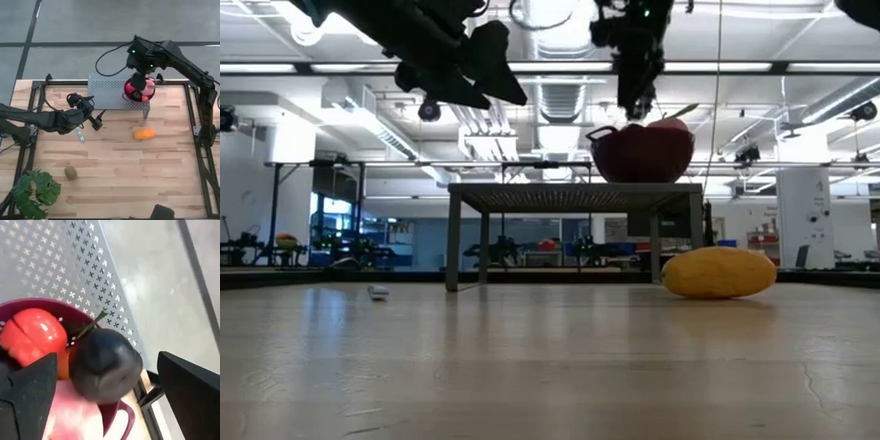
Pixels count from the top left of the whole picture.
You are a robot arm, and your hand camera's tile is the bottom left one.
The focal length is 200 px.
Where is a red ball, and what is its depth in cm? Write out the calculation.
Position in the image: (31, 336)
Opposite edges: (2, 346), (60, 324)
Apparent span = √((60 - 2)² + (346 - 324)²) = 62 px
True span ≈ 5.2 cm
Distance from the camera = focal length × true span / apparent span = 200 × 5.2 / 62 = 16.8 cm
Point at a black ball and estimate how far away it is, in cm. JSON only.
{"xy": [104, 367], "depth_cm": 13.5}
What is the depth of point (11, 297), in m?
0.227
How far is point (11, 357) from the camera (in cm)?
16.6
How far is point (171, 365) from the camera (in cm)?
9.1
